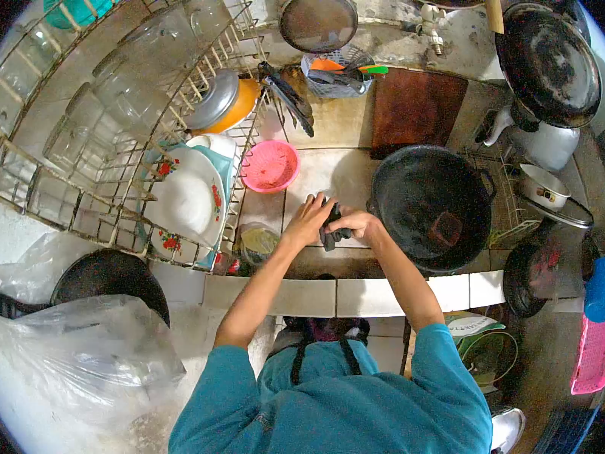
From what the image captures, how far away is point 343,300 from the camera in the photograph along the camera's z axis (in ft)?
1.93

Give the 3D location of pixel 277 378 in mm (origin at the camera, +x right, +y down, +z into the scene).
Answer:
(-58, 351, 453)

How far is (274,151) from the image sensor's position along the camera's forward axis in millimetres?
851

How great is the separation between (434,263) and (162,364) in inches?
29.38

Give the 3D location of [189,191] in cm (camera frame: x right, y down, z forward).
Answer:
(-20.9, -6.6, 39.1)

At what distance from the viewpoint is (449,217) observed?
2.099 ft

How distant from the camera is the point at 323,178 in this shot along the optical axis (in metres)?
0.85

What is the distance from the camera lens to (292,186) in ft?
2.79

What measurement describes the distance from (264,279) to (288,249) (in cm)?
8.1

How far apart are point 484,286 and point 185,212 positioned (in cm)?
79.6

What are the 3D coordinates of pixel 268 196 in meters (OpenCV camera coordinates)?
(-0.128, -0.112, 0.856)

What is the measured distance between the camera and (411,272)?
15.85 inches

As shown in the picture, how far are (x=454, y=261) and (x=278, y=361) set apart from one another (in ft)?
2.01

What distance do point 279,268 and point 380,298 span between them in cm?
30.0

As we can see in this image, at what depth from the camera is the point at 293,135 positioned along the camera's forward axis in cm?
83.3

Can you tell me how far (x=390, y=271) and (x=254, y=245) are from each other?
465mm

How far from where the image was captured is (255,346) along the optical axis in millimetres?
1162

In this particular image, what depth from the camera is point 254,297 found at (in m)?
0.39
